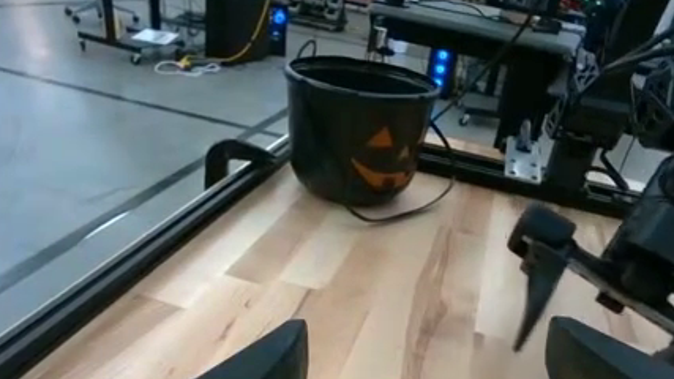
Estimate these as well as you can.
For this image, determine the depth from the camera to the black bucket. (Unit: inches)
Maybe 19.8 in.

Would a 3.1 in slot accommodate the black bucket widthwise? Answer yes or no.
no

